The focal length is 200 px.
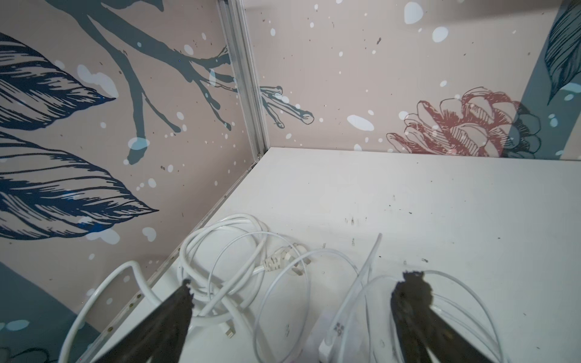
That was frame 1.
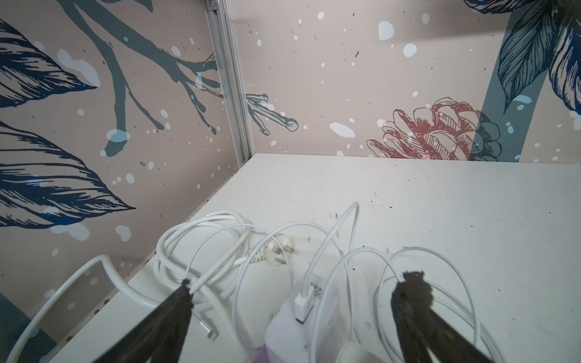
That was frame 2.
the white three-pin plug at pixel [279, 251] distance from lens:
26.4 cm
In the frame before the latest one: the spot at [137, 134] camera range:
30.1 cm
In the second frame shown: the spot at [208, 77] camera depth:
45.9 cm
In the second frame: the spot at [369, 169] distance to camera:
42.4 cm
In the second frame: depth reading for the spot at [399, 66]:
42.8 cm
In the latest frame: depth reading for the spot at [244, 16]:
46.1 cm
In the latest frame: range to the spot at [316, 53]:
45.8 cm
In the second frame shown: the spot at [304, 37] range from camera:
45.0 cm
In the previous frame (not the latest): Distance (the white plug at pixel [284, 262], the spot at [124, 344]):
21.9 cm
